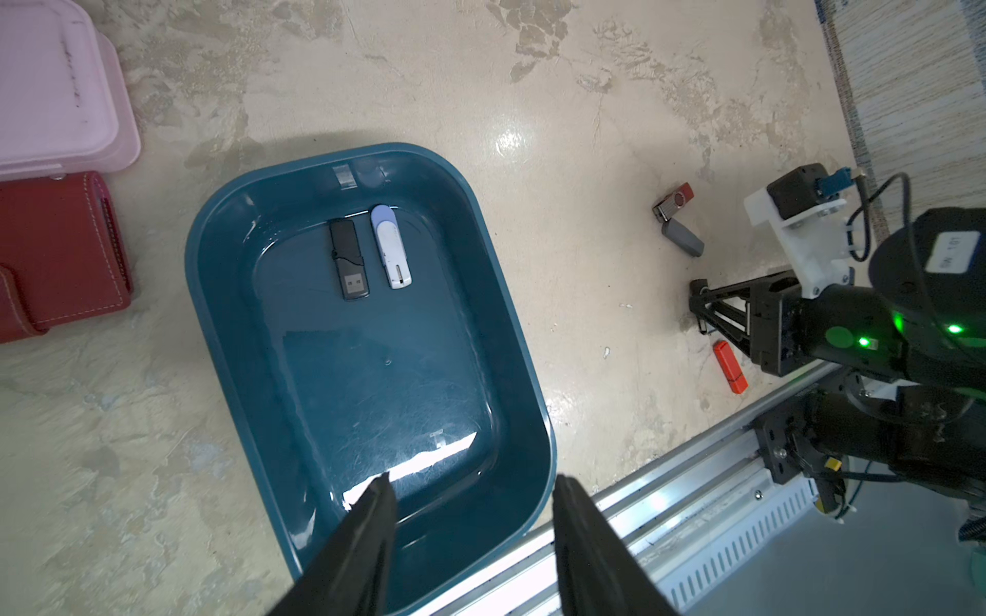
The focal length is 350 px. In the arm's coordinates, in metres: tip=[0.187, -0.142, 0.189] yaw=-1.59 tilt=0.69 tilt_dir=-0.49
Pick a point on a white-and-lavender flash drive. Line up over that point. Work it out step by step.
White-and-lavender flash drive: at (392, 248)
Going straight down, the gripper lands at: (397, 404)
Gap right in the picture ~ -0.008 m
Gap up in the picture ~ 0.108 m
Picture right, in the arm's axes = (cos(yaw), sin(yaw)) = (cos(-1.59), sin(-1.59)) = (-0.019, -1.000)
Picture up, in the arm's axes = (-sin(yaw), cos(yaw)) = (1.000, -0.019)
Move = gap right * picture right + gap up * picture up = -0.008 * (-0.019, -1.000) + 0.108 * (1.000, -0.019) = (0.108, 0.006) m
Target = tip + move = (0.187, -0.142) + (0.108, 0.006) = (0.295, -0.136) m
Distance to move = sqrt(0.108**2 + 0.006**2) = 0.108 m
Lined up before moving (within 0.02 m)? 0.108 >= 0.02, so no
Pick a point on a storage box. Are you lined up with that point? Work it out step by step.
Storage box: at (373, 383)
Going straight down, the gripper lands at: (397, 404)
Gap right in the picture ~ -0.017 m
Gap up in the picture ~ 0.016 m
Picture right, in the arm's axes = (cos(yaw), sin(yaw)) = (cos(-1.59), sin(-1.59)) = (-0.019, -1.000)
Picture up, in the arm's axes = (-sin(yaw), cos(yaw)) = (1.000, -0.019)
Move = gap right * picture right + gap up * picture up = -0.017 * (-0.019, -1.000) + 0.016 * (1.000, -0.019) = (0.016, 0.017) m
Target = tip + move = (0.187, -0.142) + (0.016, 0.017) = (0.203, -0.125) m
Distance to move = sqrt(0.016**2 + 0.017**2) = 0.023 m
Lined up (within 0.02 m)? 0.023 >= 0.02, so no
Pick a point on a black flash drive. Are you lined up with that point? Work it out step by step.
Black flash drive: at (350, 258)
Going straight down, the gripper lands at: (397, 404)
Gap right in the picture ~ -0.036 m
Gap up in the picture ~ 0.098 m
Picture right, in the arm's axes = (cos(yaw), sin(yaw)) = (cos(-1.59), sin(-1.59)) = (-0.019, -1.000)
Picture up, in the arm's axes = (-sin(yaw), cos(yaw)) = (1.000, -0.019)
Move = gap right * picture right + gap up * picture up = -0.036 * (-0.019, -1.000) + 0.098 * (1.000, -0.019) = (0.099, 0.034) m
Target = tip + move = (0.187, -0.142) + (0.099, 0.034) = (0.286, -0.108) m
Distance to move = sqrt(0.099**2 + 0.034**2) = 0.105 m
Lined up (within 0.02 m)? 0.105 >= 0.02, so no
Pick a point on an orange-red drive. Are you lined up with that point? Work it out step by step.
Orange-red drive: at (729, 367)
Going straight down, the gripper lands at: (397, 404)
Gap right in the picture ~ 0.356 m
Gap up in the picture ~ 0.018 m
Picture right, in the arm's axes = (cos(yaw), sin(yaw)) = (cos(-1.59), sin(-1.59)) = (-0.019, -1.000)
Picture up, in the arm's axes = (-sin(yaw), cos(yaw)) = (1.000, -0.019)
Move = gap right * picture right + gap up * picture up = 0.356 * (-0.019, -1.000) + 0.018 * (1.000, -0.019) = (0.011, -0.356) m
Target = tip + move = (0.187, -0.142) + (0.011, -0.356) = (0.198, -0.498) m
Distance to move = sqrt(0.011**2 + (-0.356)**2) = 0.356 m
Lined up (within 0.02 m)? 0.356 >= 0.02, so no
